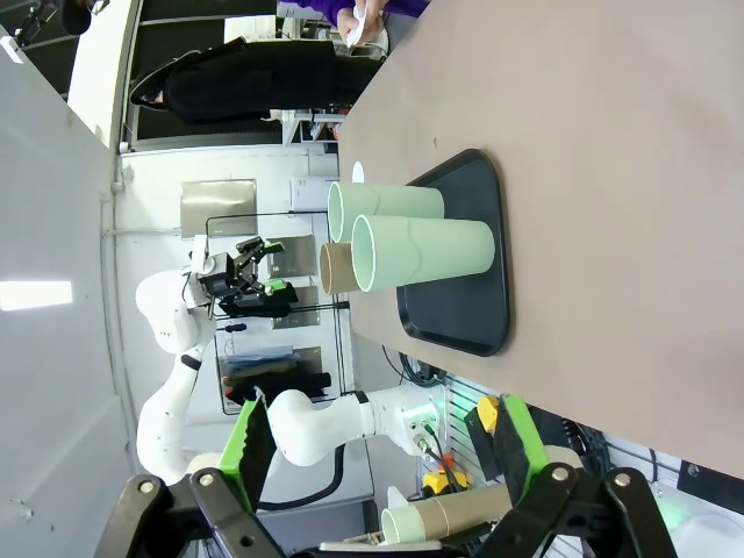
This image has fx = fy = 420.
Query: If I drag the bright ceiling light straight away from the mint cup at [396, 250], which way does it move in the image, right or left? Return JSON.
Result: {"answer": "left"}
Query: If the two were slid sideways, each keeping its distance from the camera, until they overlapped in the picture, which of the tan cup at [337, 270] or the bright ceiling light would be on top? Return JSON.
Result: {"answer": "the tan cup"}
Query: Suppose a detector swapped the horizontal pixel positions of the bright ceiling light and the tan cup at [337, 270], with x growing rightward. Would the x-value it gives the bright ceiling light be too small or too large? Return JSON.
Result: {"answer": "too large"}
